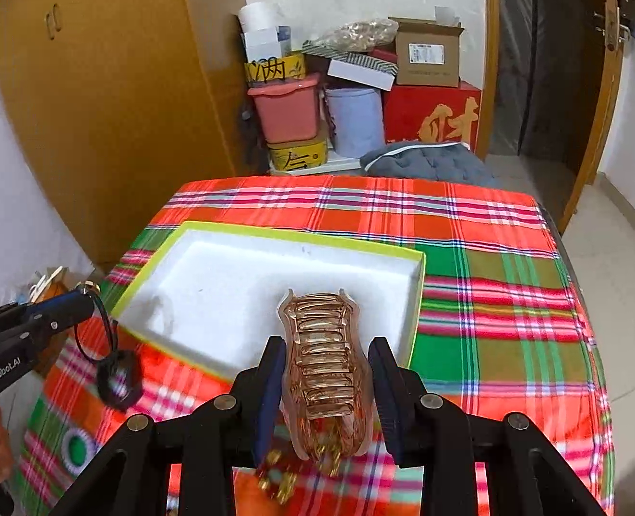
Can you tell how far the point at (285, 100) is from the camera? 82.8 cm
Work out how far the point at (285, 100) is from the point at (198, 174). 35.0 cm
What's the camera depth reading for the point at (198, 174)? 76.9 cm
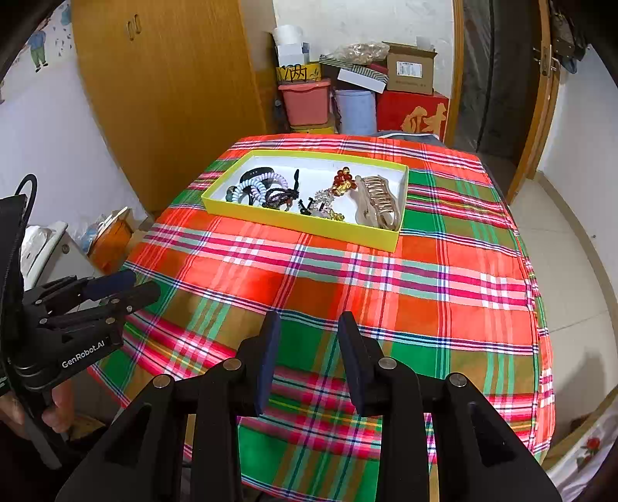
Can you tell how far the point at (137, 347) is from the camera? 21.1 cm
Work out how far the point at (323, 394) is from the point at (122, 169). 131.9 cm
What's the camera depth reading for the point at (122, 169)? 87.4 cm
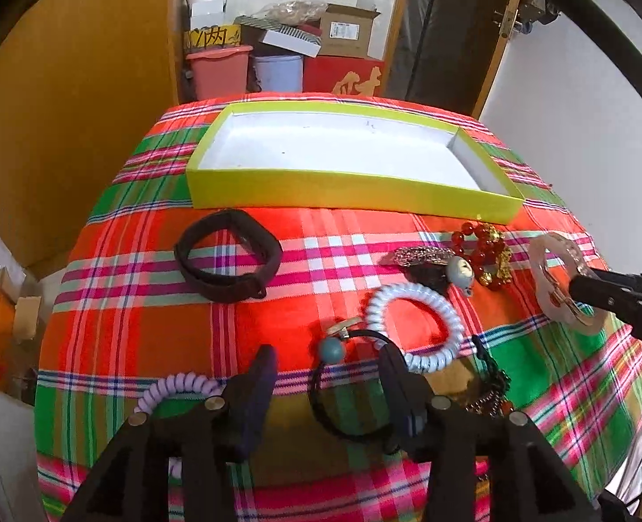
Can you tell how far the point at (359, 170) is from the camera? 23.2 cm
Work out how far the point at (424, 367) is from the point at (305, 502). 8.6 cm
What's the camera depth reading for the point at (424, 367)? 12.0 cm
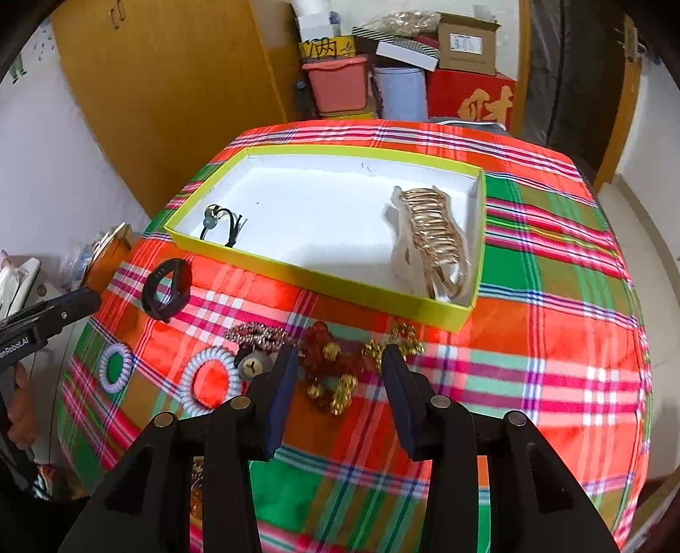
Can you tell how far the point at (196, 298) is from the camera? 20.6 cm
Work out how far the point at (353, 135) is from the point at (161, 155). 82.0 cm
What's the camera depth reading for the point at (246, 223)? 24.7 cm
